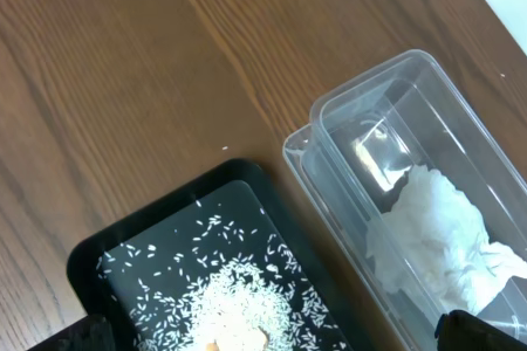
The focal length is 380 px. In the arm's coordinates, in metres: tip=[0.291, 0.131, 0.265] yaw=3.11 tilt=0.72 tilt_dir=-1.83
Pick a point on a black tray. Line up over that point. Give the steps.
Black tray: pixel (162, 226)
Where the gripper would land: (214, 301)
Error right in the picture: about -0.053 m
Error up in the picture: about 0.069 m
Picture right, in the arm's axes = (cos(yaw), sin(yaw)) = (cos(3.11), sin(3.11)) = (-1.000, 0.032)
Picture up, in the arm's axes = (-sin(yaw), cos(yaw)) = (-0.032, -1.000)
Move = error right * picture right + error up * picture up = -0.053 * (-1.000, 0.032) + 0.069 * (-0.032, -1.000) = (0.051, -0.071) m
Target = tip + move = (0.291, 0.131) + (0.051, -0.071) = (0.342, 0.060) m
Length of the move = sqrt(0.051^2 + (-0.071)^2) = 0.087 m
Already lined up (within 0.02 m)? 0.087 >= 0.02, so no
